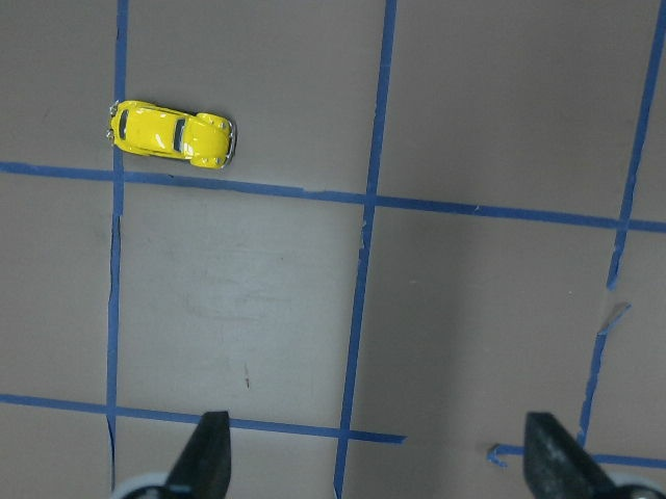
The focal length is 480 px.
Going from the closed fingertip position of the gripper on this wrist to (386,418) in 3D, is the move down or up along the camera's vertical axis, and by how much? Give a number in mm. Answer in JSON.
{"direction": "down", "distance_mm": 113}

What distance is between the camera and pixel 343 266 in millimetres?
469

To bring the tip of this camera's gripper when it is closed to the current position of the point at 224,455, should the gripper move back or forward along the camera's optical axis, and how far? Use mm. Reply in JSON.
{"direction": "back", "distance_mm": 20}

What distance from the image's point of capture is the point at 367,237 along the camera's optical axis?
464mm

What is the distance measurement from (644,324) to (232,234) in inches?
16.25

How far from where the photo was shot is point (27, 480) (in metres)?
0.506

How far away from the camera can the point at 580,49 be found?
43.7 centimetres

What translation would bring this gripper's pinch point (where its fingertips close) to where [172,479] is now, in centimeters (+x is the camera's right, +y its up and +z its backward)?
(-5.0, 0.5, 4.9)

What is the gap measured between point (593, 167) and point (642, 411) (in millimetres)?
252

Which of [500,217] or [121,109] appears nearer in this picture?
[121,109]

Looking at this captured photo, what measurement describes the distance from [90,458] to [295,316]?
0.869ft

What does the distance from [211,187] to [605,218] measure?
0.376 m

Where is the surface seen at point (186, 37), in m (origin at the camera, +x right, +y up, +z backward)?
(-0.136, 0.195, -0.441)

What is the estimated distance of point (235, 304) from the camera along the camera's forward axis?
0.475 m

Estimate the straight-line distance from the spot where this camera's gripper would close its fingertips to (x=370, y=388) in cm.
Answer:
33.7

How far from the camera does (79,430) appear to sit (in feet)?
1.629

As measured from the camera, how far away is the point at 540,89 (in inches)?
17.43

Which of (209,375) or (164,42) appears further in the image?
(209,375)

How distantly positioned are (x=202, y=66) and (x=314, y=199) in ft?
0.524

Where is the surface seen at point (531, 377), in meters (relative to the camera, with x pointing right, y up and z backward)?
(0.195, -0.127, -0.482)

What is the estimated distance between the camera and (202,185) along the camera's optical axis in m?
0.460

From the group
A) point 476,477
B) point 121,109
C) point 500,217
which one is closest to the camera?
point 121,109

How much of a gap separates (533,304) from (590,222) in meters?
0.094

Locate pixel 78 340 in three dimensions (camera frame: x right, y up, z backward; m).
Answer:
(-0.257, -0.089, -0.482)

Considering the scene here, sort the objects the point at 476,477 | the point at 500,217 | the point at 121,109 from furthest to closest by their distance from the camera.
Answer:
the point at 476,477
the point at 500,217
the point at 121,109

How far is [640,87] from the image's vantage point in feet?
1.448

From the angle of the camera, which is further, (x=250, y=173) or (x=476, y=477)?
(x=476, y=477)
